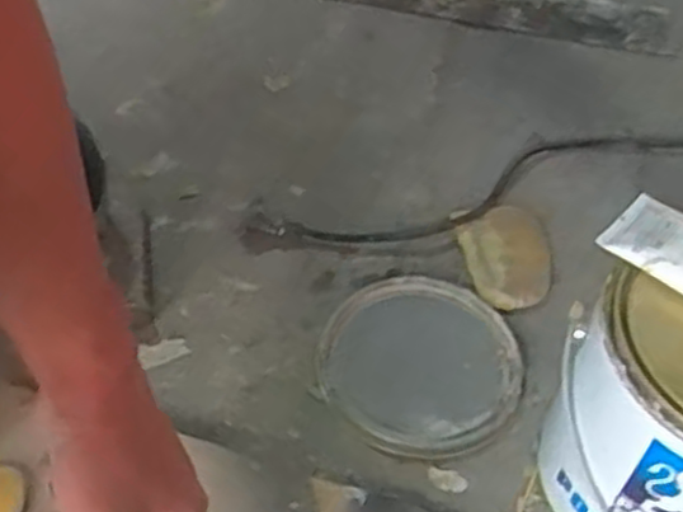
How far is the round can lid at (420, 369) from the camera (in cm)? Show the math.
Endpoints: (316, 369), (525, 368)
Real size ≈ 14.7 cm
Apparent size = √((525 - 316)² + (369 - 368)²) = 209 px
Focal length ≈ 890 px
Distance from the camera = focal length · real size / apparent size = 890 · 14.7 / 209 = 62.6 cm
